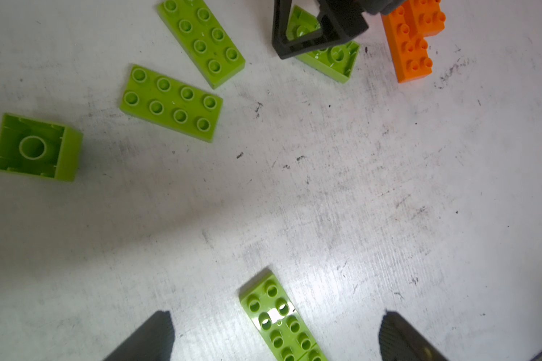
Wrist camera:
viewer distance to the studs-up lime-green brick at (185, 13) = 0.175 m
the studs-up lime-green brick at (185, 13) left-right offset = 0.066 m to the left
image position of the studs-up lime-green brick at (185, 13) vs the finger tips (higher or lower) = higher
